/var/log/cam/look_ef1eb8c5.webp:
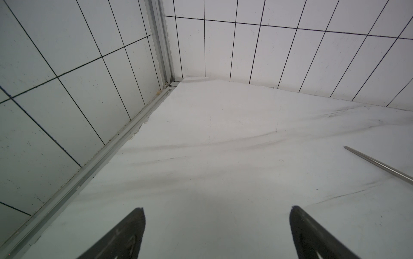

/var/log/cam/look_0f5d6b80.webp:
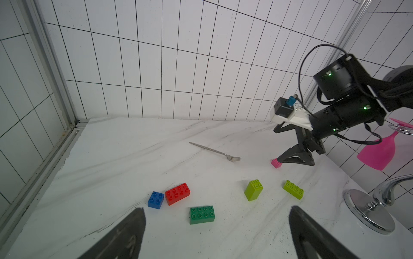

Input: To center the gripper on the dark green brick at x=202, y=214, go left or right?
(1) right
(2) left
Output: 2
